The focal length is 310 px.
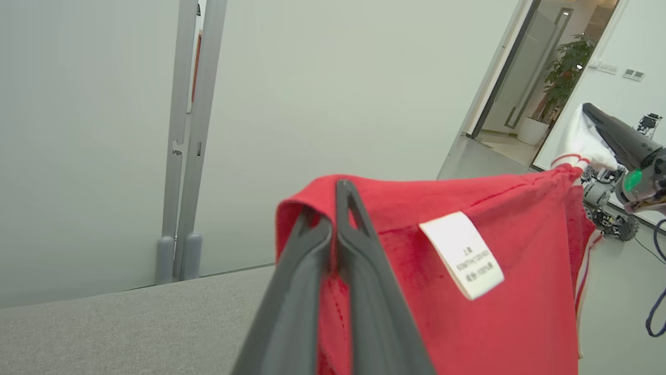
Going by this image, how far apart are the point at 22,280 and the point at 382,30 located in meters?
1.034

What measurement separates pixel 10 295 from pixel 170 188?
406mm

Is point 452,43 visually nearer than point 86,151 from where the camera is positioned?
No

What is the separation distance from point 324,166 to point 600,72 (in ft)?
12.805

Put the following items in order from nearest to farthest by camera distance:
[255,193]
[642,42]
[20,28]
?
[20,28] < [255,193] < [642,42]

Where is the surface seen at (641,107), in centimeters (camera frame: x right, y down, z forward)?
(306.9, -79.7, 302.3)

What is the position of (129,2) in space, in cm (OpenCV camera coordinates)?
(-34.9, -31.7, 49.8)

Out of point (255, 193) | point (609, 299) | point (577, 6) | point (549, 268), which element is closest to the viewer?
point (549, 268)

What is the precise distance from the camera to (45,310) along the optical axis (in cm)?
41.9

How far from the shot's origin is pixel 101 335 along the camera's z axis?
403mm

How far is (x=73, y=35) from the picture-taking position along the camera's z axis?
47.9 cm

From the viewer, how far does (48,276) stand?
0.662m

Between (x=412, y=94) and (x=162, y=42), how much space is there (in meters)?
0.730

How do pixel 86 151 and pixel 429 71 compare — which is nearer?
pixel 86 151

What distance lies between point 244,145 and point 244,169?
0.222 ft

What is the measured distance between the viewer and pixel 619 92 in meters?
3.189

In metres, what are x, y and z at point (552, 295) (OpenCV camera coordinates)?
(0.151, 0.074, 0.218)

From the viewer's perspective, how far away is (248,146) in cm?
77.6

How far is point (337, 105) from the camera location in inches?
34.03

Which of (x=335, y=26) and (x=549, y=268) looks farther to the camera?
(x=335, y=26)

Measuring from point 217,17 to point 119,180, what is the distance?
398 millimetres

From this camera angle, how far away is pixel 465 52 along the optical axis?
1.051m

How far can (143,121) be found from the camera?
0.612 meters
